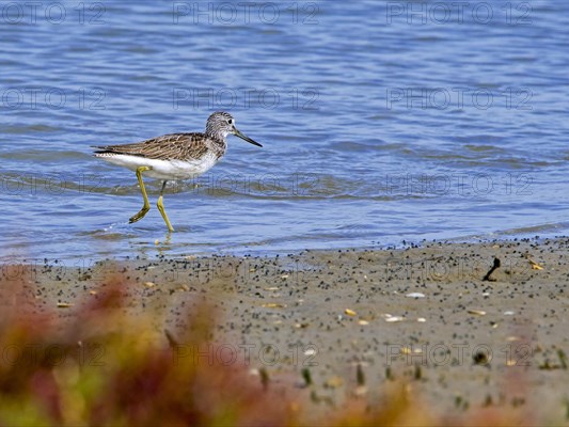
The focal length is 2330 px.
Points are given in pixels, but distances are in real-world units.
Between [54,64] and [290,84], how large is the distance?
3987 millimetres

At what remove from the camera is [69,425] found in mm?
6725

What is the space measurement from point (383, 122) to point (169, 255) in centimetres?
1300

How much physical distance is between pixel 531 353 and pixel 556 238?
7400mm

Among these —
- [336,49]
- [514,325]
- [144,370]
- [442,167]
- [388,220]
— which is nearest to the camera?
[144,370]

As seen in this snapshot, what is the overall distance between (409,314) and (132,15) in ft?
99.8

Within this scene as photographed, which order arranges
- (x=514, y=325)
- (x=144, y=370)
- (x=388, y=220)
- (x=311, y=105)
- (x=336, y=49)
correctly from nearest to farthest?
(x=144, y=370), (x=514, y=325), (x=388, y=220), (x=311, y=105), (x=336, y=49)

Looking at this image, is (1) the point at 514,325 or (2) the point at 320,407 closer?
(2) the point at 320,407

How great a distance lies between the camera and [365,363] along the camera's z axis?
1181 centimetres

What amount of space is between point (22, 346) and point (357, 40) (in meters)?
34.4

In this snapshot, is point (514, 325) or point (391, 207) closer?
point (514, 325)

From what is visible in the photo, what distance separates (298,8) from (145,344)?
37.3 m

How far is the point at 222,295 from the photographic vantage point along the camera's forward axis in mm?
14866

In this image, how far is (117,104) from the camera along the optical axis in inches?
1310

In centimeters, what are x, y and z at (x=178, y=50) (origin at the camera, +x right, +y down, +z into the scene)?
(-179, -276, 3956)

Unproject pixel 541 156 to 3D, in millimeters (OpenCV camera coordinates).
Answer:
(3118, -692, 28244)

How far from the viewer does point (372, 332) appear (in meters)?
13.0

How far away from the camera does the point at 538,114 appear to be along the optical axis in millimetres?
32886

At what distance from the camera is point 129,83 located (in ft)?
116

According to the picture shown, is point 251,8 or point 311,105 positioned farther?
point 251,8

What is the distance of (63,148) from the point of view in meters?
28.4

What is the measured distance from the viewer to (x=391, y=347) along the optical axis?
12.4 meters

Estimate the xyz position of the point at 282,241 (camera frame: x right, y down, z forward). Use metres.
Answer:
(-0.02, 0.24, 19.98)
